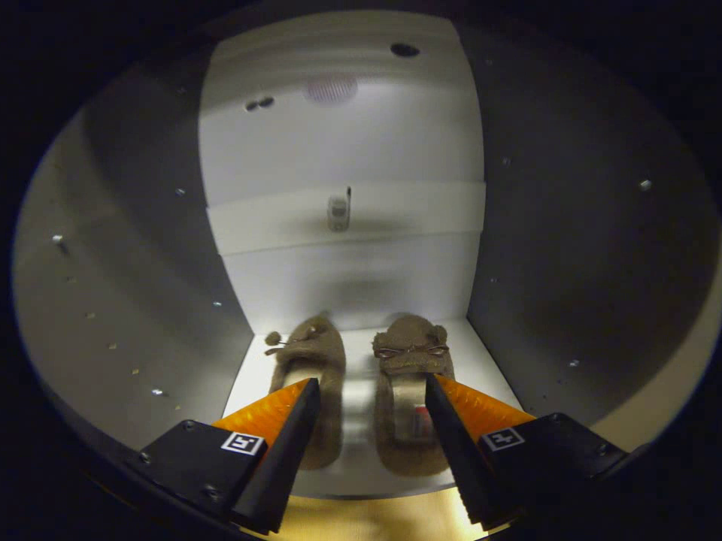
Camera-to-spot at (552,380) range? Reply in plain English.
Judging by eye, the spot at (552,380) is 14.5 centimetres from the camera.
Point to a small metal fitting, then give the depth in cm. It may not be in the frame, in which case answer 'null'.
(339,210), 26.4 centimetres
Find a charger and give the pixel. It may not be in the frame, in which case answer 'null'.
null
